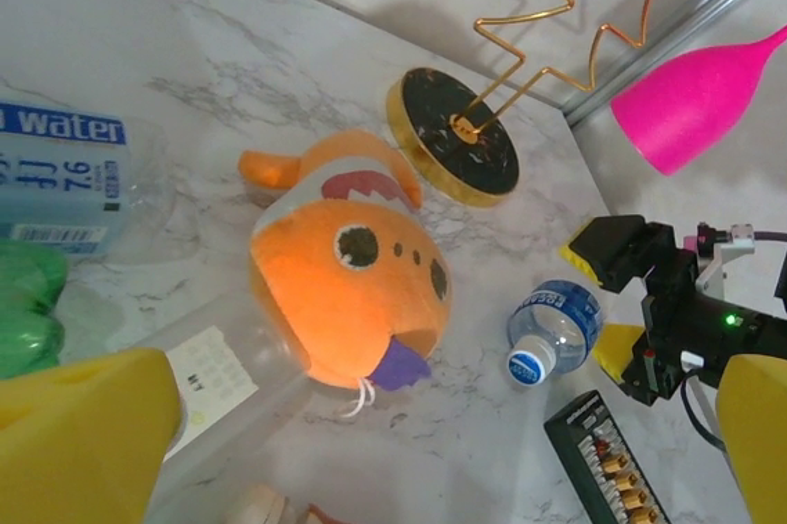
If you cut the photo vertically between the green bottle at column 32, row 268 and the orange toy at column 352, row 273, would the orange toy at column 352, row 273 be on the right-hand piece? yes
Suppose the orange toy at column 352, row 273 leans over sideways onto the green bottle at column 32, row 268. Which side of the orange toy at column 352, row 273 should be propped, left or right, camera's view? left
